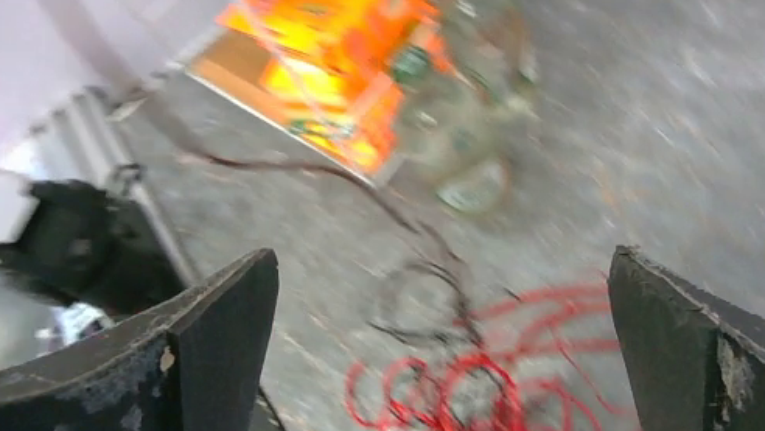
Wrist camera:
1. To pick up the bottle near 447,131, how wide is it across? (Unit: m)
Just about 0.065 metres.
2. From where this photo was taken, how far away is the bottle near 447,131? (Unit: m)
Somewhere near 0.390 metres.
